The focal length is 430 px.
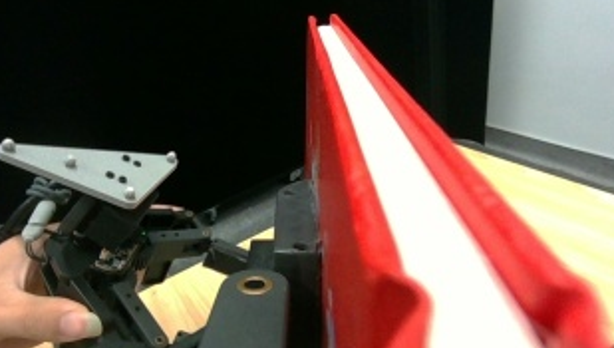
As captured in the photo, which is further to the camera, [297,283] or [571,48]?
[571,48]

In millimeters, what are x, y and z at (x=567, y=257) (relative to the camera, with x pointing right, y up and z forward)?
(229, -74, 379)

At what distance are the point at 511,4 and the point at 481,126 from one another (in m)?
0.44

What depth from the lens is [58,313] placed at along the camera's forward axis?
8.58 inches

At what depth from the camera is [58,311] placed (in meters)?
0.22

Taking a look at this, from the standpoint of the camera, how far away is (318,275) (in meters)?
0.09

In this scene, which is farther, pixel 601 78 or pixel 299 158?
pixel 299 158

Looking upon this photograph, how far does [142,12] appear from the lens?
45.74 inches

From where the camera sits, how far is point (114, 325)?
0.23m

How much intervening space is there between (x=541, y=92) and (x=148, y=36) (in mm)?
1342

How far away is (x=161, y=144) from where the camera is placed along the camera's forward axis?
1337 millimetres

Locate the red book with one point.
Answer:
[396,249]

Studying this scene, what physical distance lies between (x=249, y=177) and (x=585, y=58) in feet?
3.89

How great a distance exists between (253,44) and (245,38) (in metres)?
0.03

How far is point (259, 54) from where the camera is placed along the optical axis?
1.42 meters

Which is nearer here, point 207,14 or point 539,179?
point 539,179

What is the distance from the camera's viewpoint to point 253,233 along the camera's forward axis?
5.582ft

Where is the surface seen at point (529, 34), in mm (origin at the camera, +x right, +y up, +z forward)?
(778, 486, 1532)
